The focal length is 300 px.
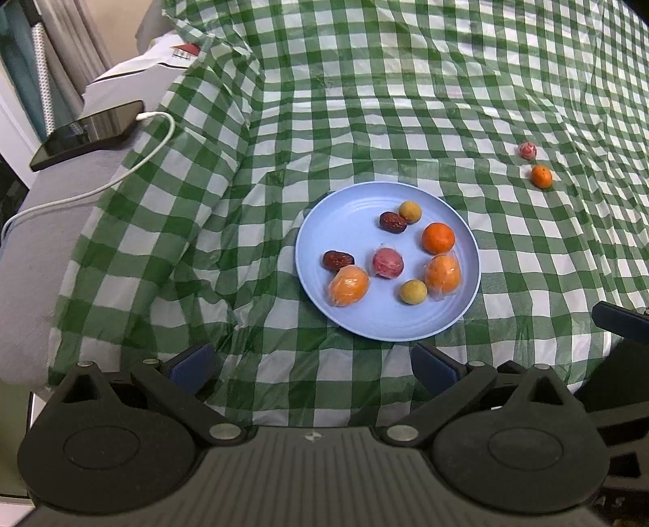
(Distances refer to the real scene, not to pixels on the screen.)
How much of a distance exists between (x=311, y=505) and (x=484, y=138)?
0.55 m

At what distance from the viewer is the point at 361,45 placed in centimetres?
47.1

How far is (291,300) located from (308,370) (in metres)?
0.07

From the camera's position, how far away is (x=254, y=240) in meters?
0.35

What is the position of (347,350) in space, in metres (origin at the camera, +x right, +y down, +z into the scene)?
(0.030, 0.076, 0.279)

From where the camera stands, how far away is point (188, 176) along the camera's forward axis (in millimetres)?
312

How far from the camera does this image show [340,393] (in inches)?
10.14

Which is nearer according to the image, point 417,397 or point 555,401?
point 555,401

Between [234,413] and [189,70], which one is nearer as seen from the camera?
[234,413]

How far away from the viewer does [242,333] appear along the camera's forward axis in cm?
27.2

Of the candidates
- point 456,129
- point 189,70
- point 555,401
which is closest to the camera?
point 555,401

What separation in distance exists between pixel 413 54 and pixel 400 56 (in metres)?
0.03

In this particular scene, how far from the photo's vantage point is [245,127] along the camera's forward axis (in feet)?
1.42

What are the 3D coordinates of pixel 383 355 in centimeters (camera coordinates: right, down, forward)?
(6.4, 8.1, 27.3)

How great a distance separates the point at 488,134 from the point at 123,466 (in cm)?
58.4

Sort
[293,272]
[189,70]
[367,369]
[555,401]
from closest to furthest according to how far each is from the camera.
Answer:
[555,401]
[367,369]
[293,272]
[189,70]

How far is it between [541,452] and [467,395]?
32 millimetres

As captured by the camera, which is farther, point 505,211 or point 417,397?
point 505,211

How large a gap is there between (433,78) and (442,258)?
1.450ft

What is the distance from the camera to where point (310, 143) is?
1.438 feet

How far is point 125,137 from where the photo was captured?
24.7 cm

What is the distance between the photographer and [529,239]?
1.061 ft

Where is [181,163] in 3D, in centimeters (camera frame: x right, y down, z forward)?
(-15.4, -12.4, 31.1)
